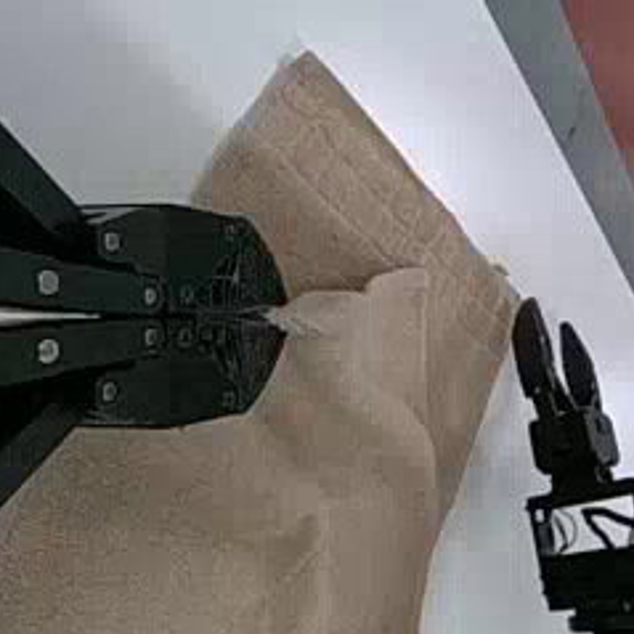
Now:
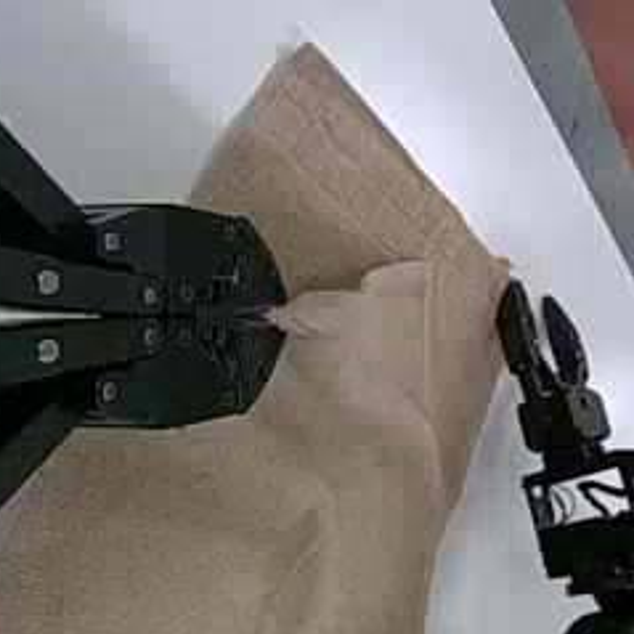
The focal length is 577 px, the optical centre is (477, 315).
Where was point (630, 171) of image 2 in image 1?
[626, 178]
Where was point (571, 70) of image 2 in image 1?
[569, 77]
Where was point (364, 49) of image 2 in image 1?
[364, 57]
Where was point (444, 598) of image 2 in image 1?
[437, 604]
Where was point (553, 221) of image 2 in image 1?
[549, 229]
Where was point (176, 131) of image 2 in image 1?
[176, 137]
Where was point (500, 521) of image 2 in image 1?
[494, 527]
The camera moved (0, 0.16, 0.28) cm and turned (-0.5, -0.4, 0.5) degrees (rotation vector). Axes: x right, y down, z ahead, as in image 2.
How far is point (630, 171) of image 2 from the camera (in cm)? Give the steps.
In image 1: (626, 178)
Lens distortion: small
Corrected for the turn = (626, 178) rotated by (0.5, 0.4, -0.5) degrees = (629, 171)
Shift in x = 629 - 630 = -1 px, too small to triangulate
Depth: about 282.9 cm
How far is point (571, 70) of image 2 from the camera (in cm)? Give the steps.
In image 1: (569, 77)
Lens distortion: small
Corrected for the turn = (569, 77) rotated by (0.5, 0.4, -0.5) degrees = (571, 70)
Shift in x = 571 - 571 = 0 px, too small to triangulate
Depth: about 227.2 cm
